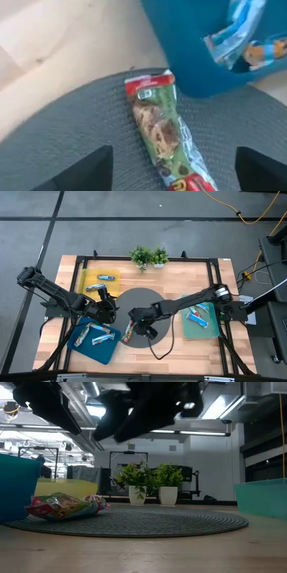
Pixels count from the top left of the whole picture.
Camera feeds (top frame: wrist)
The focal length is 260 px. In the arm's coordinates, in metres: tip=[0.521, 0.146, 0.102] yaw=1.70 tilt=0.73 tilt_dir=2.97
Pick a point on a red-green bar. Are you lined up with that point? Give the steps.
Red-green bar: pixel (178, 164)
Where the gripper would land if lowered vertically: (131, 185)
Gap right in the picture ≈ 0.030 m
Gap up in the picture ≈ 0.014 m
Picture right, in the arm's axes = (cos(yaw), sin(yaw)) = (cos(1.70), sin(1.70)) = (-0.129, 0.992)
Picture up, in the arm's axes = (-sin(yaw), cos(yaw)) = (-0.992, -0.129)
Move = gap right × picture right + gap up × picture up = 0.030 × (-0.129, 0.992) + 0.014 × (-0.992, -0.129) = (-0.018, 0.028) m
Goal = tip + move = (0.521, 0.146) + (-0.018, 0.028) = (0.503, 0.174) m
Distance to move = √((-0.018)² + 0.028²) = 0.033 m
Lined up (within 0.02 m)? 0.033 ≥ 0.02, so no
